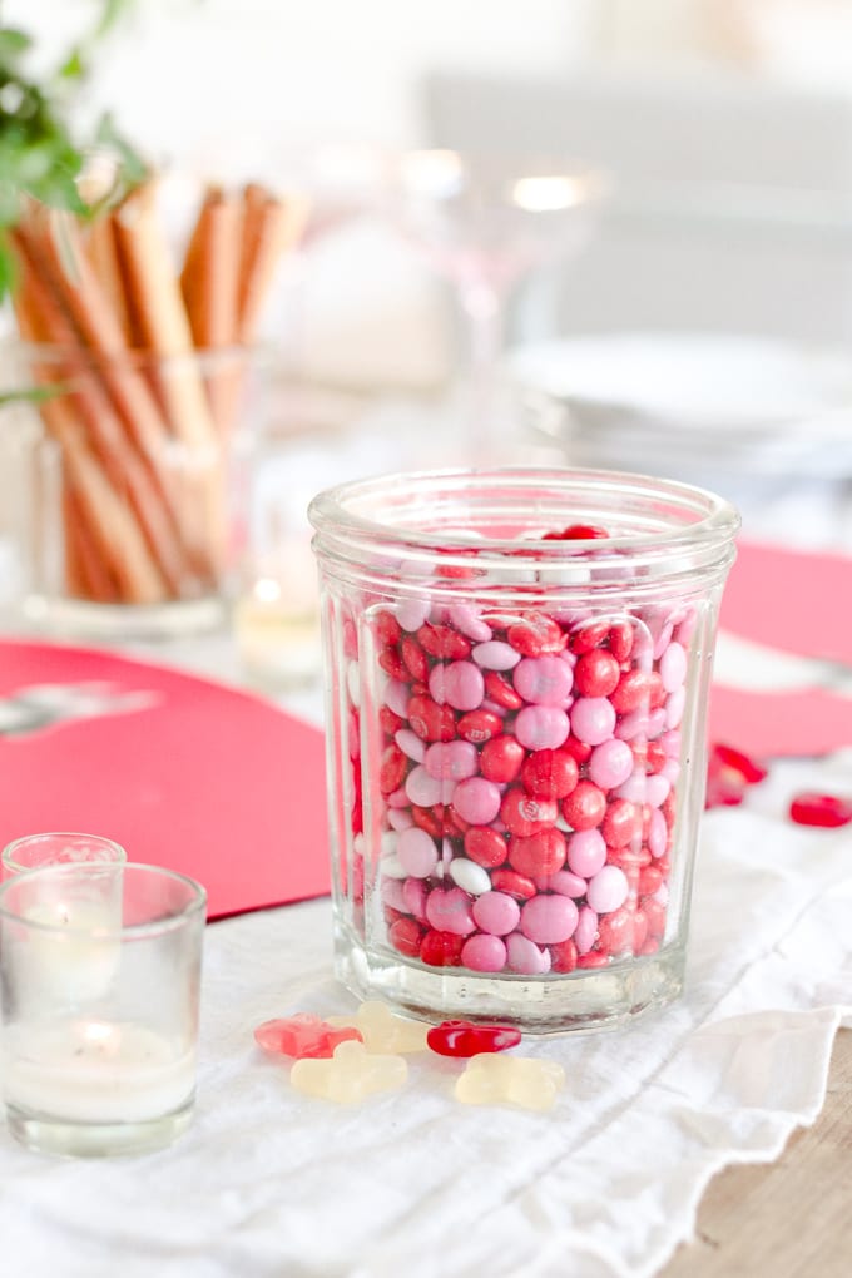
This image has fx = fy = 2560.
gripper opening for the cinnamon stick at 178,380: 0.6 inches
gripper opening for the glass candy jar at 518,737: 3.6 inches
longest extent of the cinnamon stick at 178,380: 5.5 inches
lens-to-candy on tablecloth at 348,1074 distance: 24.0 inches
